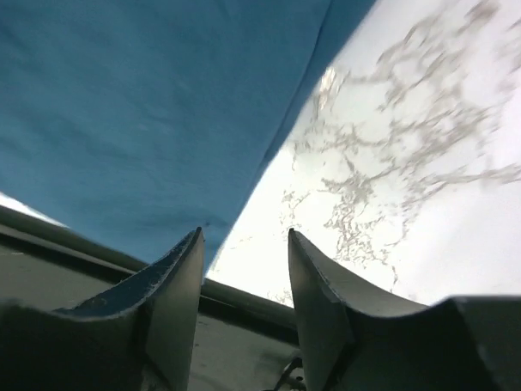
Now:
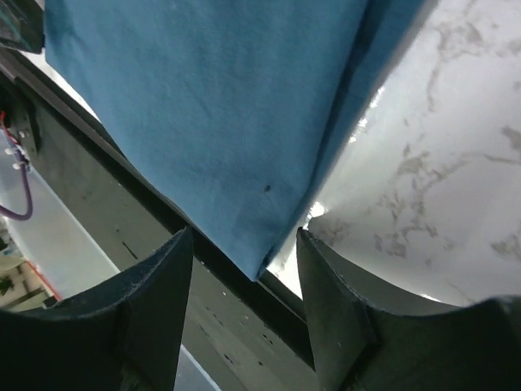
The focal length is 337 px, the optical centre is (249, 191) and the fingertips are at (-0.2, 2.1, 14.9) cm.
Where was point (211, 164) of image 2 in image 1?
[161, 217]
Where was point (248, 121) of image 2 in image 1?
[190, 187]
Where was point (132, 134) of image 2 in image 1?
[79, 209]
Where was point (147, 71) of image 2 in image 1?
[106, 164]
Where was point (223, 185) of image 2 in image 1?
[172, 228]
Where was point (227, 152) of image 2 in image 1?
[174, 208]
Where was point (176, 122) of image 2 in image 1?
[132, 195]
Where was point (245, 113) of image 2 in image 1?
[188, 183]
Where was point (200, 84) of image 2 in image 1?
[156, 169]
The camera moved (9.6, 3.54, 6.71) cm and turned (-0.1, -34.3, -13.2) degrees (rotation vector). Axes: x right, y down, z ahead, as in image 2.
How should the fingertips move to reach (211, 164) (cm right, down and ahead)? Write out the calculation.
In image 1: (161, 217)
Lens distortion: small
With the camera's turn undone = (161, 217) rotated by (0.1, 34.3, 13.2) degrees = (364, 220)
Disparity in x = 364 - 211 = 153 px
Pixels from centre = 364 - 249 = 115 px
Depth = (focal length * move right - pixels from centre * move ahead) / disparity = (337 * 9.6 - 115 * 6.71) / 153 = (3235.2 - 771.65) / 153 = 2463.55 / 153 = 16.1 cm
Right of the camera = (x - centre x) * depth / focal length = (211 - 249) * 16.1 / 337 = -1.8 cm
Down from the camera = (y - centre y) * depth / focal length = (164 - 191) * 16.1 / 337 = -1.3 cm
From the fingertips = (right, down, depth) - fingertips = (-1.8, -1.3, 16.1) - (-0.2, 2.1, 14.9) = (-1.6, -3.4, 1.2) cm
Would closing now pinch that exact spot? no
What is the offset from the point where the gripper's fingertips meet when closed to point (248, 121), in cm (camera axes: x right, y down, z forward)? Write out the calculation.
In image 1: (190, 187)
Lens distortion: small
With the camera's turn undone = (190, 187) rotated by (0.1, 34.3, 13.2) degrees = (403, 197)
Disparity in x = 403 - 248 = 155 px
Pixels from centre = 403 - 249 = 154 px
Depth = (focal length * move right - pixels from centre * move ahead) / disparity = (337 * 9.6 - 154 * 6.71) / 155 = (3235.2 - 1033.34) / 155 = 2201.86 / 155 = 14.2 cm
Right of the camera = (x - centre x) * depth / focal length = (248 - 249) * 14.2 / 337 = 0.0 cm
Down from the camera = (y - centre y) * depth / focal length = (121 - 191) * 14.2 / 337 = -2.9 cm
From the fingertips = (right, down, depth) - fingertips = (0.0, -2.9, 14.2) - (-0.2, 2.1, 14.9) = (0.2, -5.0, -0.7) cm
Would closing now pinch that exact spot? no
